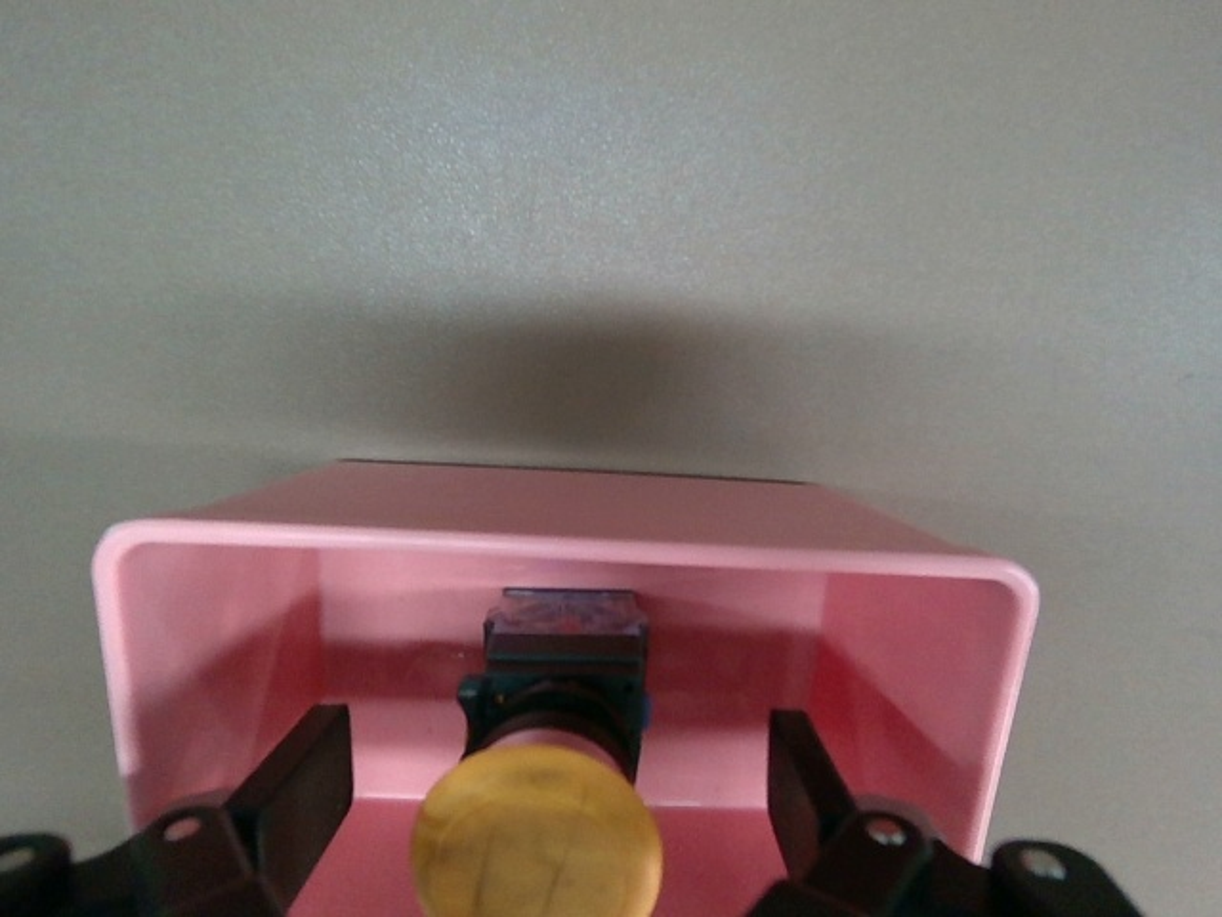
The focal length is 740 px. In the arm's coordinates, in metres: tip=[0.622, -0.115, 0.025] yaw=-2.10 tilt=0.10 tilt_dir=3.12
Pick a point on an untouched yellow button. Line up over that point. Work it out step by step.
Untouched yellow button: pixel (539, 839)
Going straight down, the gripper lands at: (567, 669)
Offset right in the image ≈ -0.003 m
Offset up in the image ≈ 0.015 m (measured in the arm's xy plane; from this camera angle, the point appears below the landing spot)
Image right, in the arm's axes = (cos(yaw), sin(yaw)) = (cos(-2.10), sin(-2.10)) = (-0.505, -0.863)
Image up, in the arm's axes = (-sin(yaw), cos(yaw)) = (0.863, -0.505)
Move = offset right · image right + offset up · image up = -0.003 · (-0.505, -0.863) + 0.015 · (0.863, -0.505) = (0.014, -0.005) m
Target = tip + move = (0.622, -0.115) + (0.014, -0.005) = (0.636, -0.120) m
Length of the move = √(0.014² + (-0.005)²) = 0.015 m
Lined up before moving (within 0.02 m)? 0.015 < 0.02, so yes
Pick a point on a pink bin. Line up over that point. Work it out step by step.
Pink bin: pixel (934, 650)
Going straight down, the gripper lands at: (567, 669)
Offset right in the image ≈ 0.071 m
Offset up in the image ≈ 0.027 m
Image right, in the arm's axes = (cos(yaw), sin(yaw)) = (cos(-2.10), sin(-2.10)) = (-0.505, -0.863)
Image up, in the arm's axes = (-sin(yaw), cos(yaw)) = (0.863, -0.505)
Move = offset right · image right + offset up · image up = 0.071 · (-0.505, -0.863) + 0.027 · (0.863, -0.505) = (-0.013, -0.075) m
Target = tip + move = (0.622, -0.115) + (-0.013, -0.075) = (0.609, -0.190) m
Length of the move = √((-0.013)² + (-0.075)²) = 0.076 m
Lined up before moving (within 0.02 m)? 0.076 ≥ 0.02, so no
